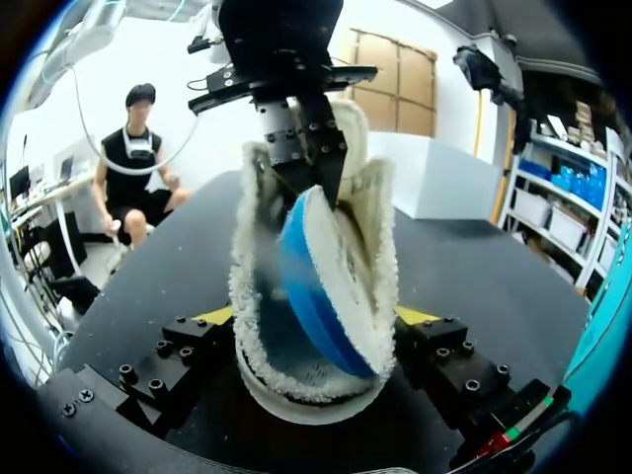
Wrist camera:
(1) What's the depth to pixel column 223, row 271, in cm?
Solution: 16.3 centimeters.
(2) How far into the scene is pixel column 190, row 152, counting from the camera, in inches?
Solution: 50.4 inches.
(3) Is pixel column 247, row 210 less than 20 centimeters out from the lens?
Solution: Yes.
